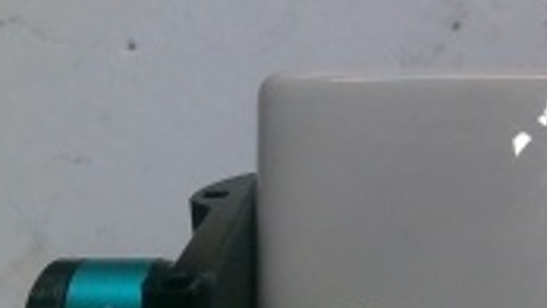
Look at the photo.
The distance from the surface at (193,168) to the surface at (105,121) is 5 cm.
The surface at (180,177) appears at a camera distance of 30 cm.
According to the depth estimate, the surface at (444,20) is 30 cm from the camera.
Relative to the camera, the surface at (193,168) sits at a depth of 30 cm.
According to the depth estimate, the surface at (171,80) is 32 cm from the camera.
